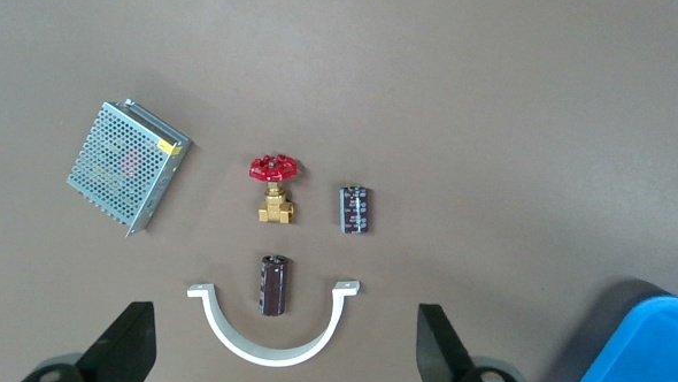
The along-axis distance from the fingertips to the curved bracket works out to 13.1 inches.
The distance from the fingertips to the dark brown capacitor at pixel (x=272, y=283) is 13.4 inches.
In the pointing direction, the distance still to close between the jaws and the valve is 12.0 inches.
Depth aside, aligning with the valve needs a move of 1.4 inches to the left and 0.9 inches up.
The horizontal offset in the image from the tool tip to the curved bracket is 1.8 inches to the left.
In the eye-in-hand camera, the up/down gap between the gripper's aim and the curved bracket is 7.7 inches down.
